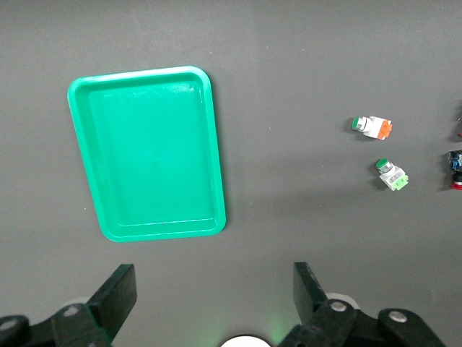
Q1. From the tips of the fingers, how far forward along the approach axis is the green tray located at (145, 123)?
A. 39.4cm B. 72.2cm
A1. A.

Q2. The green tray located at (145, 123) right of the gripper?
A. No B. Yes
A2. A.

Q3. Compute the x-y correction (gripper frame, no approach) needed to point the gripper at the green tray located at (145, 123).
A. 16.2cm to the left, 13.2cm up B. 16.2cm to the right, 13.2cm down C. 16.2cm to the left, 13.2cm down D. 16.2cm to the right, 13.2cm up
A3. A.

